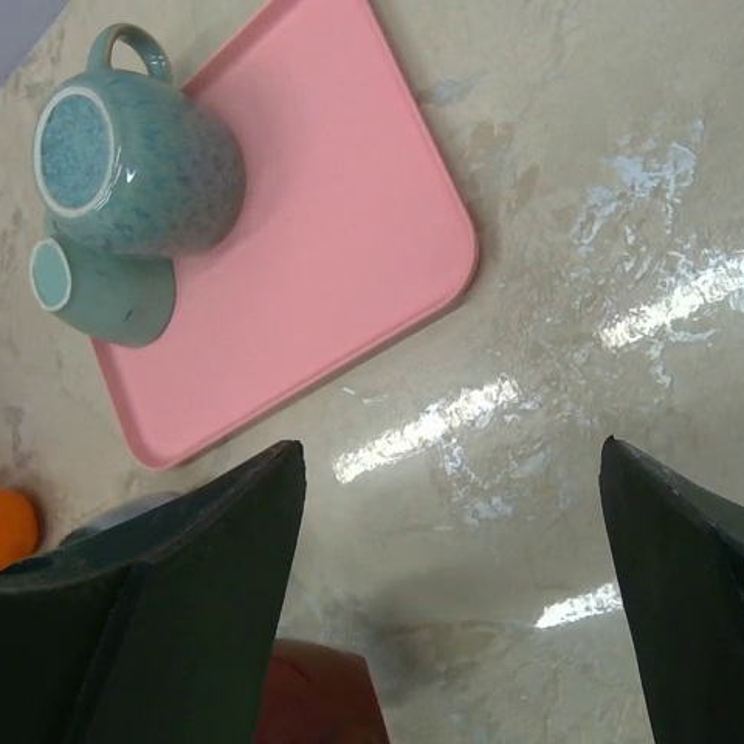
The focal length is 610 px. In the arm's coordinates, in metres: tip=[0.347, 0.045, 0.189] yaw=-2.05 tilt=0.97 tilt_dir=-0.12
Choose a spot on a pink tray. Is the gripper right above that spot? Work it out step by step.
Pink tray: pixel (352, 247)
Spot straight below the gripper: (611, 418)
Gap right in the picture ≈ -0.149 m
Gap up in the picture ≈ 0.097 m
Picture right, in the arm's axes = (cos(yaw), sin(yaw)) = (cos(-2.05), sin(-2.05)) = (-0.461, -0.887)
Picture up, in the arm's axes = (-sin(yaw), cos(yaw)) = (0.887, -0.461)
Move = gap right × picture right + gap up × picture up = -0.149 × (-0.461, -0.887) + 0.097 × (0.887, -0.461) = (0.155, 0.087) m
Target = tip + move = (0.347, 0.045) + (0.155, 0.087) = (0.502, 0.132) m
Length of the move = √(0.155² + 0.087²) = 0.178 m
Lined up (within 0.02 m)? 0.178 ≥ 0.02, so no
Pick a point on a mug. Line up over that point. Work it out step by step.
Mug: pixel (138, 169)
Spot straight below the gripper: (611, 418)
Gap right in the picture ≈ -0.231 m
Gap up in the picture ≈ 0.131 m
Picture right, in the arm's axes = (cos(yaw), sin(yaw)) = (cos(-2.05), sin(-2.05)) = (-0.461, -0.887)
Picture up, in the arm's axes = (-sin(yaw), cos(yaw)) = (0.887, -0.461)
Move = gap right × picture right + gap up × picture up = -0.231 × (-0.461, -0.887) + 0.131 × (0.887, -0.461) = (0.223, 0.145) m
Target = tip + move = (0.347, 0.045) + (0.223, 0.145) = (0.570, 0.190) m
Length of the move = √(0.223² + 0.145²) = 0.266 m
Lined up before moving (within 0.02 m)? 0.266 ≥ 0.02, so no
